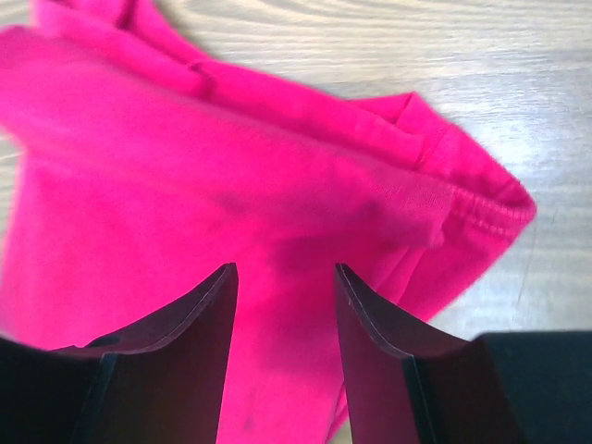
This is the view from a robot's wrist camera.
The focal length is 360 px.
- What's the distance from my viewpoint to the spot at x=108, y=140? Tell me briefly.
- Depth: 5.4 inches.
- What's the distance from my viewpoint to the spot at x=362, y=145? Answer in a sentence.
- It's 6.5 inches away.
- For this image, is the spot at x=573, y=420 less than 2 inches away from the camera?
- yep
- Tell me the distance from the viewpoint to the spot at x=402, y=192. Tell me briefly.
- 5.3 inches or so.
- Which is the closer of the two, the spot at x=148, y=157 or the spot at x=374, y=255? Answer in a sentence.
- The spot at x=148, y=157 is closest.
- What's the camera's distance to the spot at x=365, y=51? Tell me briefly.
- About 6.5 inches.
